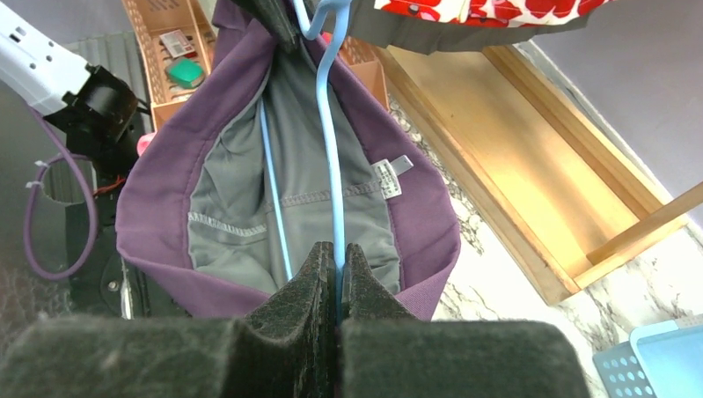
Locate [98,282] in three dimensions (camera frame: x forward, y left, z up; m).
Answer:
(0.465, 0.310, -0.102)

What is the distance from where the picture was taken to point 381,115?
231mm

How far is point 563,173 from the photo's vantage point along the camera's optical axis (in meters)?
0.603

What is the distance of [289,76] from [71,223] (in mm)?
430

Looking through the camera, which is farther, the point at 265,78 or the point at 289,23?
the point at 265,78

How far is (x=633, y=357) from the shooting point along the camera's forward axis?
399 mm

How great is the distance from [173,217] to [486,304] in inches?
15.89

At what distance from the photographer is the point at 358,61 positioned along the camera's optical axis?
2.163ft

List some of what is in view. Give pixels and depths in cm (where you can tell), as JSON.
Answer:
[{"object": "hanger", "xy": [328, 129]}, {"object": "skirt", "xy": [170, 173], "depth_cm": 23.4}]

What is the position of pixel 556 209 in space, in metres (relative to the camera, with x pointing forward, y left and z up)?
(0.567, -0.308, -0.015)

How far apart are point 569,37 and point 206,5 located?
64.6 cm

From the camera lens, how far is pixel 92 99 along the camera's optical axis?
427 millimetres

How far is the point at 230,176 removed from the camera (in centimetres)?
25.0

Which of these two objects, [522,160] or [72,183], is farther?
[522,160]

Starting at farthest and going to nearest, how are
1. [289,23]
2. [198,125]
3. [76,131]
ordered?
[76,131], [198,125], [289,23]

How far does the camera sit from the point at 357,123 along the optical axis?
23.9cm

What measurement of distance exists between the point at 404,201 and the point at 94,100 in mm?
393

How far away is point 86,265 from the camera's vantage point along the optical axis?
1.555 ft
